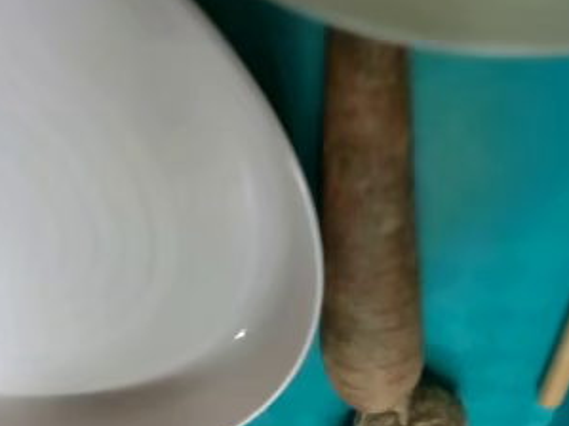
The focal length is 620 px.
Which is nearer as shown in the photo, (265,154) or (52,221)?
(265,154)

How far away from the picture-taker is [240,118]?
12.9cm

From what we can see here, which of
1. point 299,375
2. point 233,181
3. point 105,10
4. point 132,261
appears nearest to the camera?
point 105,10

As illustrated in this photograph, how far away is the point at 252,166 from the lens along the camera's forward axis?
13.7 centimetres

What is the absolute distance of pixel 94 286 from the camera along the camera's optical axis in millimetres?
170

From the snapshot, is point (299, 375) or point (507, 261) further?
point (299, 375)

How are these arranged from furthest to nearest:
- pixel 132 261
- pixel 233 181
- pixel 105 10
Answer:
1. pixel 132 261
2. pixel 233 181
3. pixel 105 10

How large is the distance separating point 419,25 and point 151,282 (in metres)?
0.116

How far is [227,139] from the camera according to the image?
13.5cm

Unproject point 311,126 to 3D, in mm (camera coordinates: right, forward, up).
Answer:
(6, 135, 18)

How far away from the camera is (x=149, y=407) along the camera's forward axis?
196 millimetres

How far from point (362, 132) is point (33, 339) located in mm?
124

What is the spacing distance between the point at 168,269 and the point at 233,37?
0.211ft

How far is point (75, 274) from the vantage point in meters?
0.168

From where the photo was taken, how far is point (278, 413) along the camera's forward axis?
0.207 metres

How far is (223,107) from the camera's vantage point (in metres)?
0.129

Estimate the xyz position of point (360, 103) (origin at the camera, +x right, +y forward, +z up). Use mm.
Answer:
(14, 115, 20)

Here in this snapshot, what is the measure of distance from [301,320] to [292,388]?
0.059m

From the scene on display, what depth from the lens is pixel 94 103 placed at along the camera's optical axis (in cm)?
13.5

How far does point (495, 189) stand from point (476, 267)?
0.084ft

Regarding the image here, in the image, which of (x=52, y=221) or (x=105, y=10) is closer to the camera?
(x=105, y=10)

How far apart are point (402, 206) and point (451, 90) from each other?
0.026m

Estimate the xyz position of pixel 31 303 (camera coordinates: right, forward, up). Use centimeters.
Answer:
(-6.9, 17.7, -2.5)
